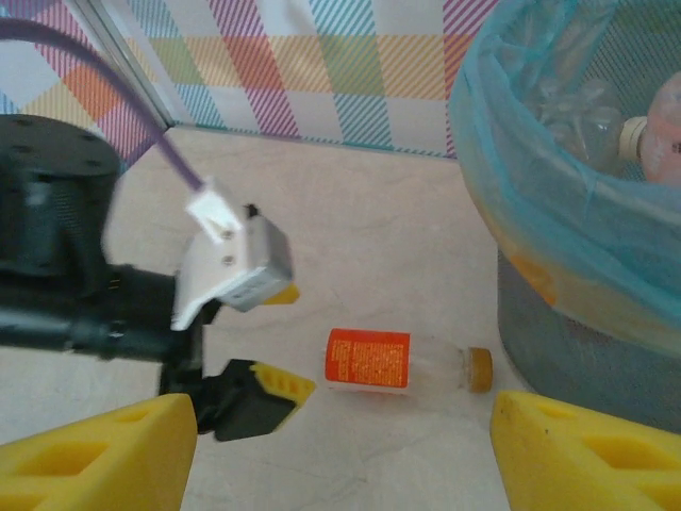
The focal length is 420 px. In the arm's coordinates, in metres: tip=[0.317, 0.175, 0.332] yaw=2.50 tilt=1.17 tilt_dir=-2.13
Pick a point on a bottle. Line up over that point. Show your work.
Bottle: at (396, 363)
Spot straight below the gripper: below the image
Offset right in the image ~ -0.001 m
Offset up in the image ~ 0.135 m
Image right, in the arm's axes = (cos(yaw), sin(yaw)) = (cos(2.50), sin(2.50)) = (-0.801, 0.598)
Image up, in the arm's axes = (-sin(yaw), cos(yaw)) = (-0.598, -0.801)
Move = offset right * image right + offset up * image up = -0.001 * (-0.801, 0.598) + 0.135 * (-0.598, -0.801) = (-0.080, -0.109) m
Goal = tip + move = (0.317, 0.175) + (-0.080, -0.109) = (0.237, 0.066) m
Distance to move = sqrt((-0.080)**2 + (-0.109)**2) = 0.135 m
Lined up before moving (within 0.02 m)? 0.135 >= 0.02, so no
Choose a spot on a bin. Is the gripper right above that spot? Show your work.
Bin: at (553, 250)
Spot straight below the gripper: below the image
Offset right in the image ~ 0.085 m
Offset up in the image ~ 0.091 m
Image right, in the arm's axes = (cos(yaw), sin(yaw)) = (cos(2.50), sin(2.50)) = (-0.801, 0.598)
Image up, in the arm's axes = (-sin(yaw), cos(yaw)) = (-0.598, -0.801)
Move = offset right * image right + offset up * image up = 0.085 * (-0.801, 0.598) + 0.091 * (-0.598, -0.801) = (-0.123, -0.022) m
Goal = tip + move = (0.317, 0.175) + (-0.123, -0.022) = (0.194, 0.153) m
Distance to move = sqrt((-0.123)**2 + (-0.022)**2) = 0.125 m
Lined up (within 0.02 m)? 0.125 >= 0.02, so no
